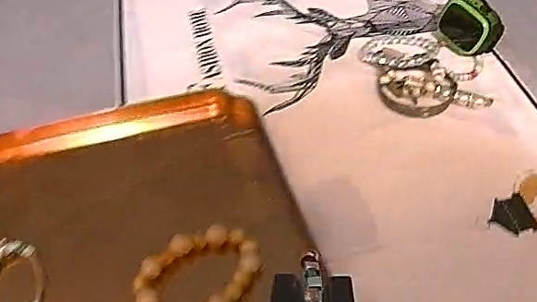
If the white deer-print runner at (225, 18) and the green watch at (468, 22) swapped places, on which side of the white deer-print runner at (225, 18) would the green watch at (468, 22) then be in the image, left or right?
a: left
b: right
Answer: a
To bring the green watch at (468, 22) toward the white deer-print runner at (225, 18), should the gripper drag it rightward in the image?
a: no
b: yes
Answer: a
